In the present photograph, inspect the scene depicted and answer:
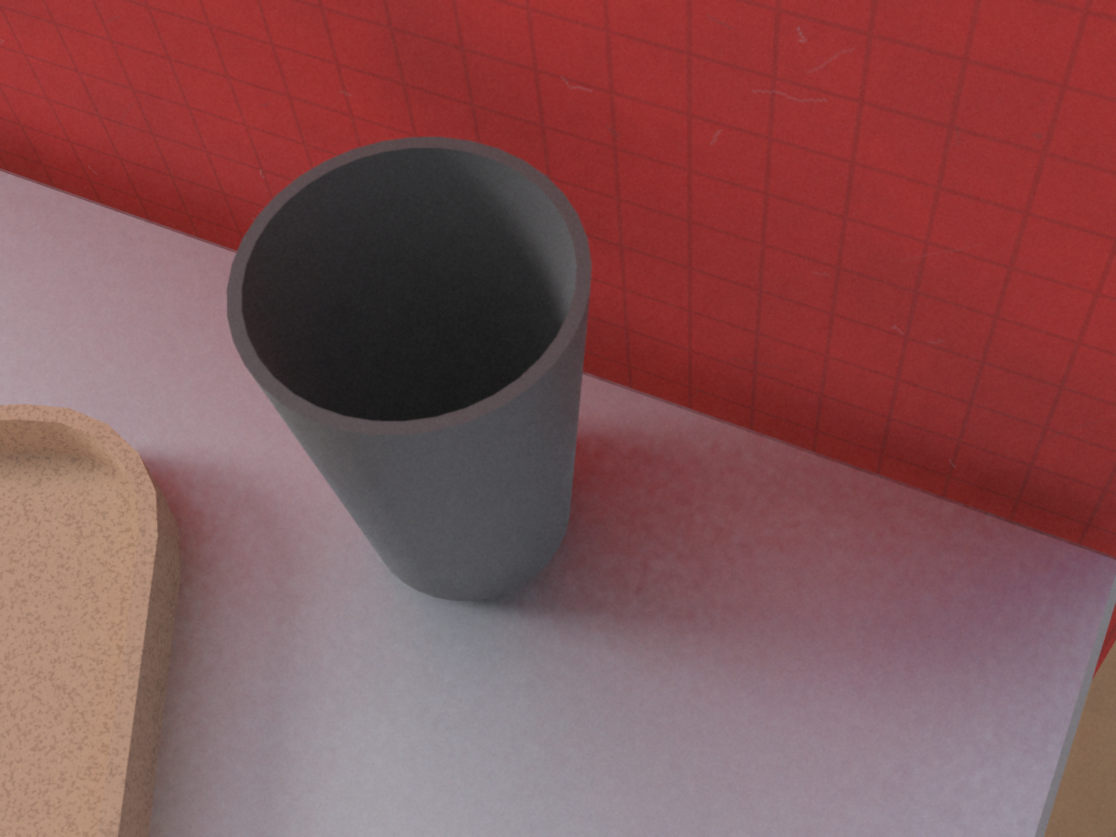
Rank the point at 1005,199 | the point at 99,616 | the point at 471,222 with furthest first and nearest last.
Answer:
the point at 99,616 > the point at 471,222 > the point at 1005,199

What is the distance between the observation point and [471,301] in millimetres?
358

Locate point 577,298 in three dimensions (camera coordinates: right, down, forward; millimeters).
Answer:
(4, -23, 298)

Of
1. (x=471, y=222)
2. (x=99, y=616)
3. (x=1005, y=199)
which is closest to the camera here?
(x=1005, y=199)

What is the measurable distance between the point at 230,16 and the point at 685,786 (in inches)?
8.34

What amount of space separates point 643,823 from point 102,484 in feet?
0.536

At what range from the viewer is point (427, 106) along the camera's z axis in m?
0.368

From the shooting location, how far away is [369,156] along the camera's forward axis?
32.1 cm

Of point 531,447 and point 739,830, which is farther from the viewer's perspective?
point 739,830

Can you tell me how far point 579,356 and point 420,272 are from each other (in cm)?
5.9

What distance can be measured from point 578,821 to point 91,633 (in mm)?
127

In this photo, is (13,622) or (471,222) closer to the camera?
(471,222)

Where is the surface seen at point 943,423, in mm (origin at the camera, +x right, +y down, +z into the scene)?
(96, 1, 384)

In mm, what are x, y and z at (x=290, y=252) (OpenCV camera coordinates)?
(-56, -35, 324)

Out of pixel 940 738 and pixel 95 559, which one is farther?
pixel 95 559

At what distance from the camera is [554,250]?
12.65 inches

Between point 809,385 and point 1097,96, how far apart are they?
0.436 ft

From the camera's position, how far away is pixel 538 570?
377mm

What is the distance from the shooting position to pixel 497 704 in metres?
0.361

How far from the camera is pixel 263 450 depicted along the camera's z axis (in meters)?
0.401

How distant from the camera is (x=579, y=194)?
371 mm

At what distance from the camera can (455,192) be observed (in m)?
0.330

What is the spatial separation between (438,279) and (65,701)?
13.4cm
